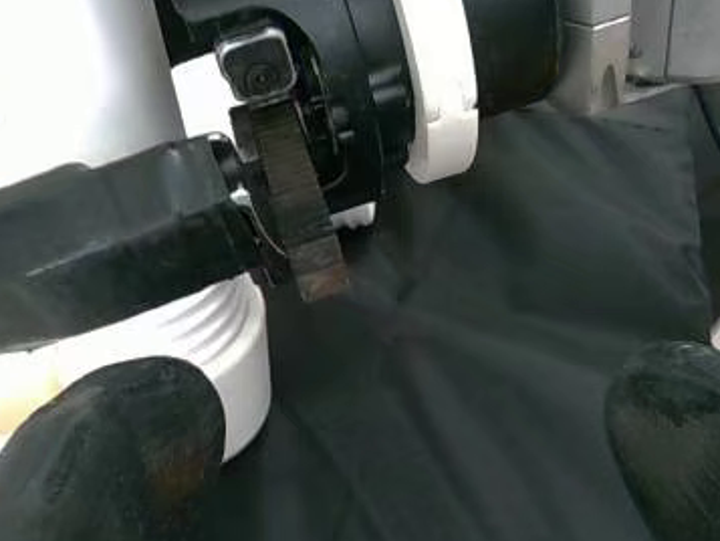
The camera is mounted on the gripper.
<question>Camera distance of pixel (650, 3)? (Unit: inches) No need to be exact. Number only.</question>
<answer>6</answer>
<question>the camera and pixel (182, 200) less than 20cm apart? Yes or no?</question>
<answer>Yes</answer>
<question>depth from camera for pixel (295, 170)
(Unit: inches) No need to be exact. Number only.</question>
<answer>5</answer>
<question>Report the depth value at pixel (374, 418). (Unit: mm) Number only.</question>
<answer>237</answer>
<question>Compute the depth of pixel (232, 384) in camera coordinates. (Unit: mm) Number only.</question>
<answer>208</answer>
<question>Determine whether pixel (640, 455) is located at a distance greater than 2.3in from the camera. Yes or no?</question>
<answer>Yes</answer>
